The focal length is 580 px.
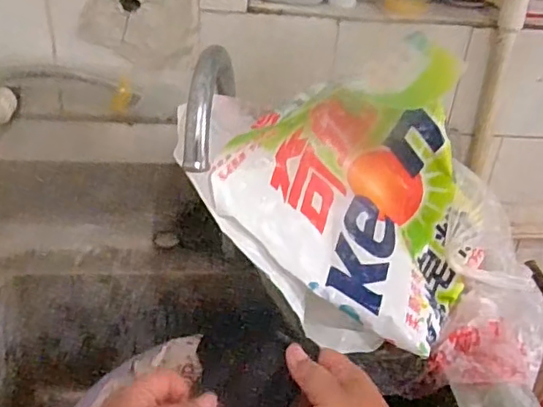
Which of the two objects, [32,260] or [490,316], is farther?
[32,260]

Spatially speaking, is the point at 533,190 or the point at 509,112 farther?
the point at 533,190

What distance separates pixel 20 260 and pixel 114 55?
0.25 meters

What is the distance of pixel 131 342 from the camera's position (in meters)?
0.70

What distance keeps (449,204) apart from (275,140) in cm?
19.8

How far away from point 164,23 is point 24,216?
10.70 inches

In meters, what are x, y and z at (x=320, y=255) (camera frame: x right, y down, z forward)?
(0.047, 0.050, 0.558)

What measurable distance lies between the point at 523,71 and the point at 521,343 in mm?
304

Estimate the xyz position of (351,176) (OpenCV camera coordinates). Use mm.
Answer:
(85, -28, 610)

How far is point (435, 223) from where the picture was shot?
0.61m

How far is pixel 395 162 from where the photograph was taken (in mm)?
615

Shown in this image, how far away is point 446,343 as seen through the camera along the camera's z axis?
560mm

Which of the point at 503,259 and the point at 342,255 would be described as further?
the point at 503,259

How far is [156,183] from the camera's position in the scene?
0.69m

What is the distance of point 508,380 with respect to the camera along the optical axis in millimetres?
526

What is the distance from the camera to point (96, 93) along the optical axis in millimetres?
664

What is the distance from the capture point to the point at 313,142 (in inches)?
23.47

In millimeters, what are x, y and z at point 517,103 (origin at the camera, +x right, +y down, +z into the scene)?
(292, -118, 679)

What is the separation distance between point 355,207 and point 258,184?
11.2 cm

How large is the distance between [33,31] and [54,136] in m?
0.11

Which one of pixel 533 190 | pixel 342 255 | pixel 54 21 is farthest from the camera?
pixel 533 190

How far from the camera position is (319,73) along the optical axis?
0.66 meters

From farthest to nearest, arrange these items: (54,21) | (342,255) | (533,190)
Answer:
1. (533,190)
2. (54,21)
3. (342,255)
